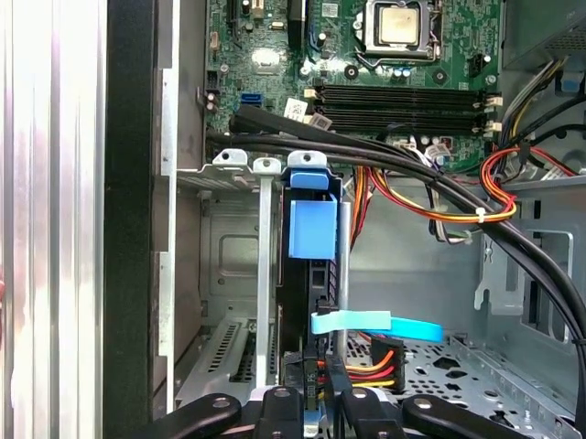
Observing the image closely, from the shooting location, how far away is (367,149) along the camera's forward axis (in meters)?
0.236

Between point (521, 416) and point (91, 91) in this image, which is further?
point (91, 91)

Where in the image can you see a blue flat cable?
(374, 322)

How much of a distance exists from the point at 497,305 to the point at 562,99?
19.6 centimetres

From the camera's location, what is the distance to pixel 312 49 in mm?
298

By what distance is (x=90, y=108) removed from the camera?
31.3cm

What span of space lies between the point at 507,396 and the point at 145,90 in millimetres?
266

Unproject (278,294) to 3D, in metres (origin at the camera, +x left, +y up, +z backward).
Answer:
(0.007, -0.033, -0.167)

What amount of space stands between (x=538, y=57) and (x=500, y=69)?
0.029 metres

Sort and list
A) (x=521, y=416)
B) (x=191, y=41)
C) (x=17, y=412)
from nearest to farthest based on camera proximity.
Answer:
(x=521, y=416) → (x=191, y=41) → (x=17, y=412)

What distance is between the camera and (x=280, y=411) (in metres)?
0.098

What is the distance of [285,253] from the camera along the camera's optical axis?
167mm

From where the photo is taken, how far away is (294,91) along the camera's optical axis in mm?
300

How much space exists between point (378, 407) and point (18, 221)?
345 millimetres

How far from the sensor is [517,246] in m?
0.221

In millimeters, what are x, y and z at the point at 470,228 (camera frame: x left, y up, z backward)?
(-149, -3, -303)

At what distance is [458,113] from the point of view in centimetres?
29.9

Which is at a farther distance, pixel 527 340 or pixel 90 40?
pixel 90 40
